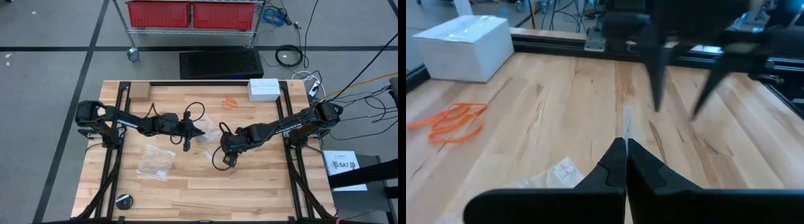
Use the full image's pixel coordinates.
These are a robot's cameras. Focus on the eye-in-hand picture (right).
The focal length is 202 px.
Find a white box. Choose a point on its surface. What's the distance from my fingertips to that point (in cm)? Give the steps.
Where the fingertips would meet: pixel (625, 149), depth ≈ 11.0 cm
White box: pixel (465, 40), depth ≈ 34.0 cm
Ahead = object depth - fingertip depth = 34.0 - 11.0 = 23.0 cm
Right of the fingertips ≈ -25.1 cm
Down from the fingertips ≈ -14.5 cm
Straight-line distance = √(ahead² + right² + down²) = √(23.0² + (-25.1)² + (-14.5)²) = 37.0 cm
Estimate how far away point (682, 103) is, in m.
0.39
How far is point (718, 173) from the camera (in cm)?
26.8
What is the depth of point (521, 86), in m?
0.39
